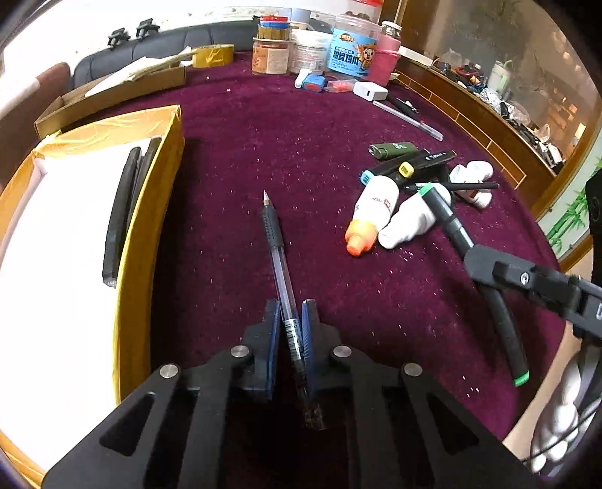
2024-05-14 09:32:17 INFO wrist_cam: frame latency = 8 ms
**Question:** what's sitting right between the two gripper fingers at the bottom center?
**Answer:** a pen

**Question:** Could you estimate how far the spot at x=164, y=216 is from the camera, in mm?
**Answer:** 147mm.

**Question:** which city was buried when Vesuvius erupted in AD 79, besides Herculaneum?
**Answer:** Pompeii was buried by the eruption of Vesuvius in AD 79.

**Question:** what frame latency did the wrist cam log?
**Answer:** 8 ms

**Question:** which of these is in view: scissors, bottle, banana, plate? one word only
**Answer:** bottle

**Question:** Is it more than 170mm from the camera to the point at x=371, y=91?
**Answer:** Yes.

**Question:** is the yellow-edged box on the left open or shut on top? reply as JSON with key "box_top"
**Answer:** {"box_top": "open"}

